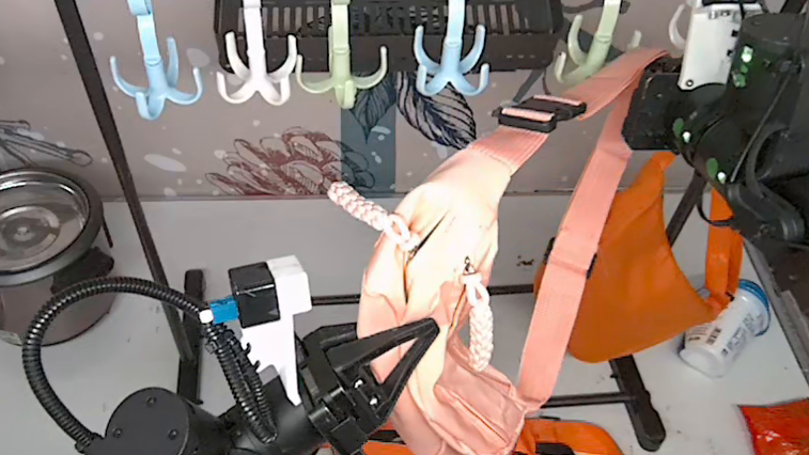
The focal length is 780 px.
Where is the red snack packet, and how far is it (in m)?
(782, 433), 0.945 m
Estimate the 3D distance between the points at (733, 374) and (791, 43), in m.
0.656
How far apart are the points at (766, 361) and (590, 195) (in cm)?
50.1
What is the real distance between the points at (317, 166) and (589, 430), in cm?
57.2
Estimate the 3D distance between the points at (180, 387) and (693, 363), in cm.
67.3
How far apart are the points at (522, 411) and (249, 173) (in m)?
0.719
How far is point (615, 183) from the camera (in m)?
0.718
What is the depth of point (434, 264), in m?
0.509
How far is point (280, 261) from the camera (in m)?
0.496
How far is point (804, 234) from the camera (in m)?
0.474
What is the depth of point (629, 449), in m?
0.961
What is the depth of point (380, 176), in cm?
124.6
